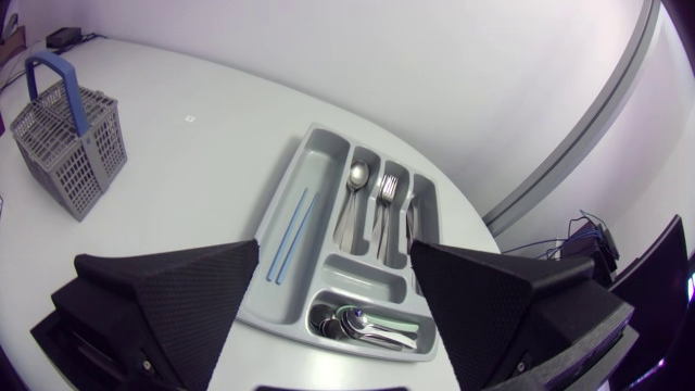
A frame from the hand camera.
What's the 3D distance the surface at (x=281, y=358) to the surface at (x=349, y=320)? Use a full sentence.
A straight line from the surface at (x=281, y=358) to the surface at (x=349, y=320) would be 0.098 metres long.
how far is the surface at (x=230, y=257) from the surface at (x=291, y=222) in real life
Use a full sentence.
From the surface at (x=291, y=222) to the surface at (x=230, y=257) it is 0.295 metres.
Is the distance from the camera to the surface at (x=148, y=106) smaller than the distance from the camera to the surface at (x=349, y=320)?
no
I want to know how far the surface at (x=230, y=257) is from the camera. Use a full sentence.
The surface at (x=230, y=257) has a depth from the camera of 0.074 metres.
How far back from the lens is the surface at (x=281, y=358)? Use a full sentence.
In camera coordinates, the surface at (x=281, y=358) has a depth of 0.233 metres.
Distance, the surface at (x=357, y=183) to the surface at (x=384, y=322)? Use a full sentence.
The distance separating the surface at (x=357, y=183) and the surface at (x=384, y=322) is roughly 0.253 metres.
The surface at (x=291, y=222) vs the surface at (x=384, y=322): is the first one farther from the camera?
yes
